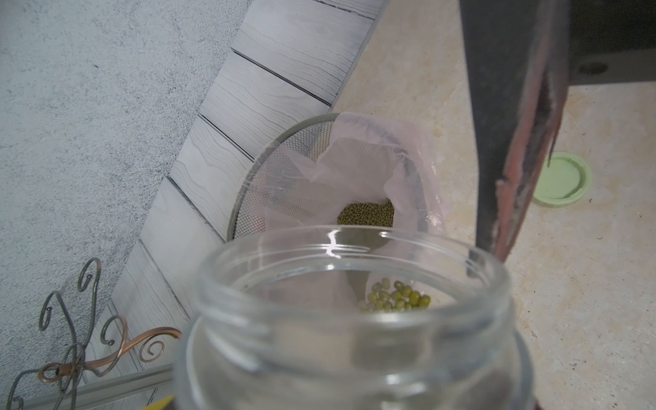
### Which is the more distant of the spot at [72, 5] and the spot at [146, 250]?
the spot at [146, 250]

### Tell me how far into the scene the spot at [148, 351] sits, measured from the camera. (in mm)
504 mm

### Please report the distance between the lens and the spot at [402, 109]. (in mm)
513 mm

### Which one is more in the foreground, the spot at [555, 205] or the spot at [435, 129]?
the spot at [555, 205]

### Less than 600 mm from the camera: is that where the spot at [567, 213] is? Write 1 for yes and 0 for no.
1

